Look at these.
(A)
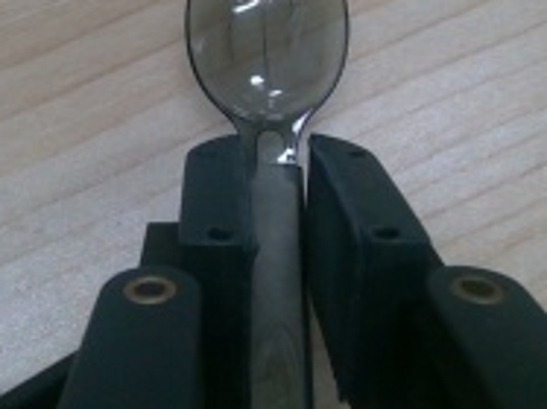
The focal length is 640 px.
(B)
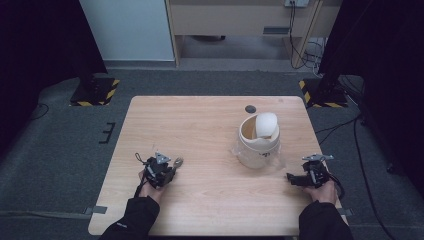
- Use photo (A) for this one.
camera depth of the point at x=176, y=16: 128 millimetres.
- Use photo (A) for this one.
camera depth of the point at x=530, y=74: 134 millimetres.
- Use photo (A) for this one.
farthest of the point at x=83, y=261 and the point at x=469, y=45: The point at x=469, y=45.
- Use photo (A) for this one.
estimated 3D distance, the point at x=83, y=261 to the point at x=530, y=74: 97 millimetres.
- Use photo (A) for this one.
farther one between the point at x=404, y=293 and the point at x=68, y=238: The point at x=68, y=238.
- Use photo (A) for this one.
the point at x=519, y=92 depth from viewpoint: 133 millimetres.
